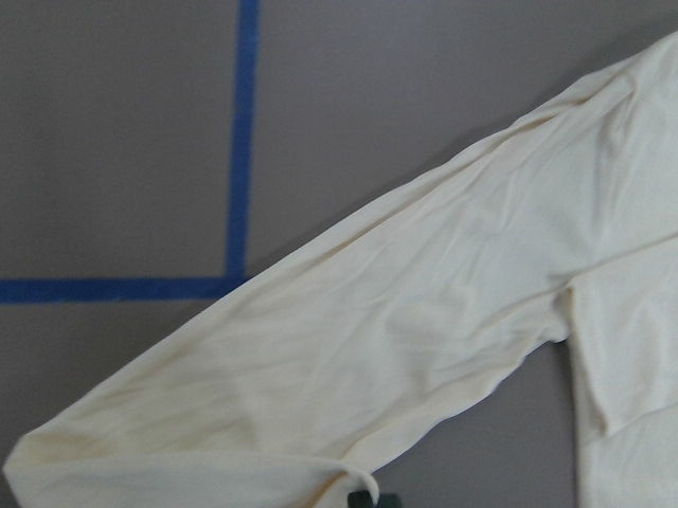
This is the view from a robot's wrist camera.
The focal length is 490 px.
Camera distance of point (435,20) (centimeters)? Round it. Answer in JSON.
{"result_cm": 28}
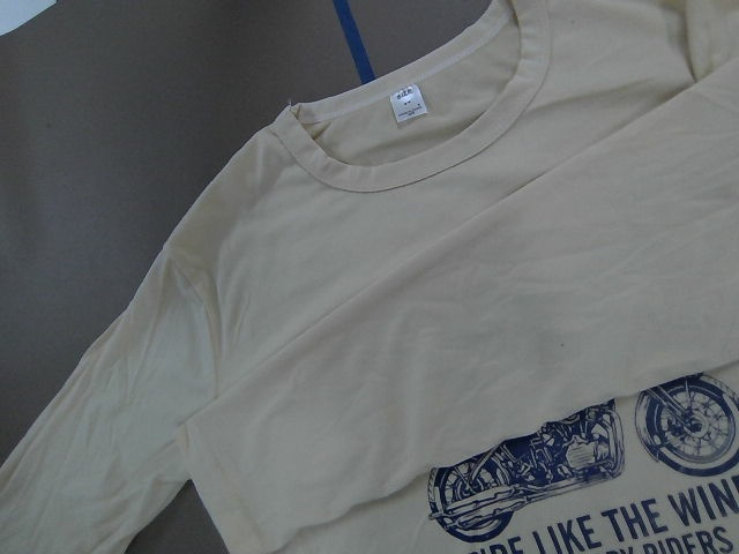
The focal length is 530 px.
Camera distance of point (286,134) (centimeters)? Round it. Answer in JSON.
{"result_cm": 38}
